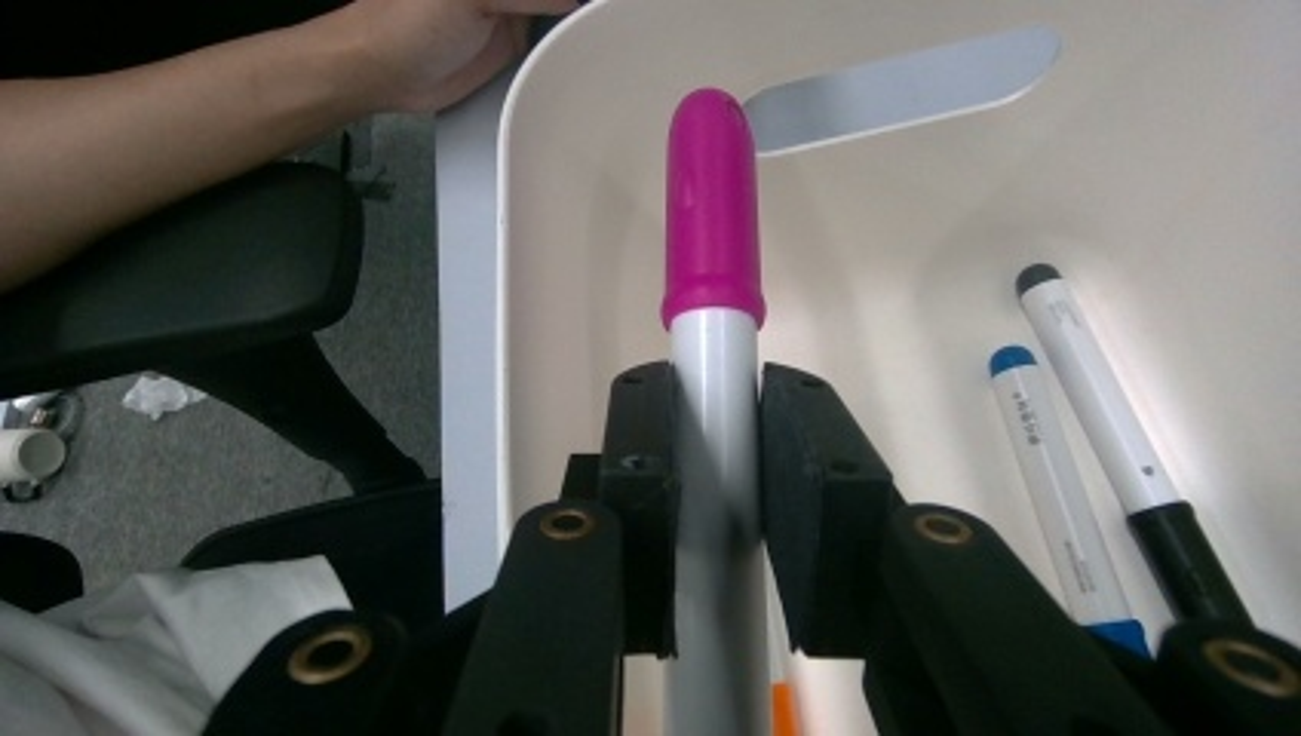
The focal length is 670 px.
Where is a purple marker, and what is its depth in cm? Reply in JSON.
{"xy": [710, 311], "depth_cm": 11.3}
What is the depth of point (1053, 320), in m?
0.226
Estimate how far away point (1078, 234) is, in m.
0.225
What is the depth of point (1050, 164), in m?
0.202
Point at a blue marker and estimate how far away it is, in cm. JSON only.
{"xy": [1096, 596], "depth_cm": 19.0}
